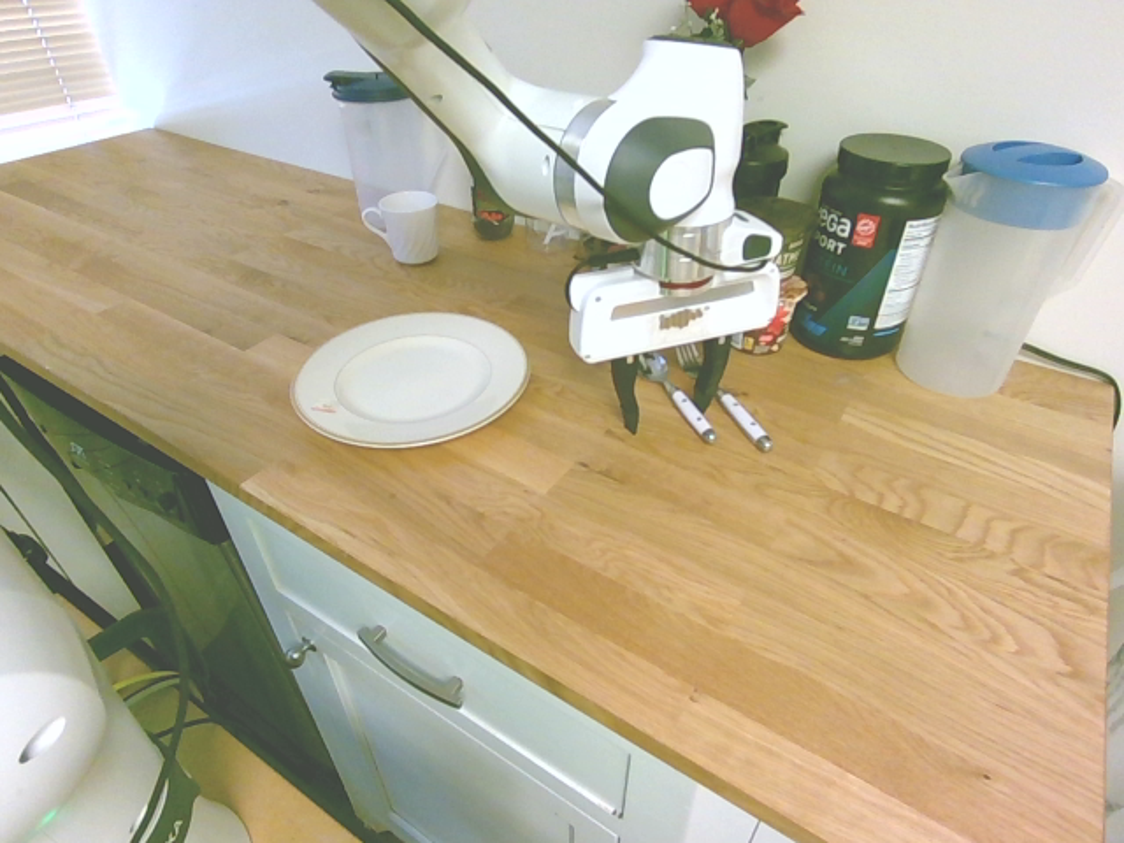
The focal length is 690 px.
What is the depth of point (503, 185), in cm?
51.6
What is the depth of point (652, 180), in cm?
44.9
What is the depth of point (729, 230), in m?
0.559
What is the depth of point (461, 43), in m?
0.440
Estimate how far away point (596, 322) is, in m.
0.592
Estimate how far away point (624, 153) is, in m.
0.440
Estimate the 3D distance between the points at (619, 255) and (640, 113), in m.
0.145
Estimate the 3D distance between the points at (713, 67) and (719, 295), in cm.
19.7
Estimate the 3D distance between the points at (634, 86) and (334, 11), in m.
0.214
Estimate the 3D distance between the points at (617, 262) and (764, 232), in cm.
12.7
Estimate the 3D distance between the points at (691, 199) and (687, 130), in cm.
4.5
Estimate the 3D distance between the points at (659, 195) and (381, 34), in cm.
20.3
